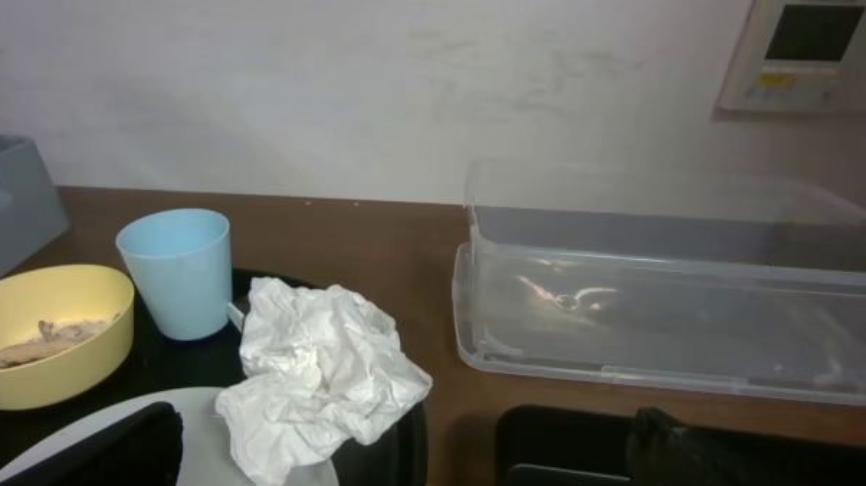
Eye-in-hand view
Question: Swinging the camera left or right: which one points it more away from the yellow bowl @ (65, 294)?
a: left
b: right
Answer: b

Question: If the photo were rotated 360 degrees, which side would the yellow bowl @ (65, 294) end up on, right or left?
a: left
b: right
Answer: a

